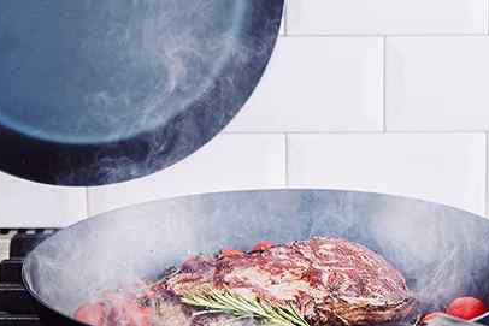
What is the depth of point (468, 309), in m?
1.024
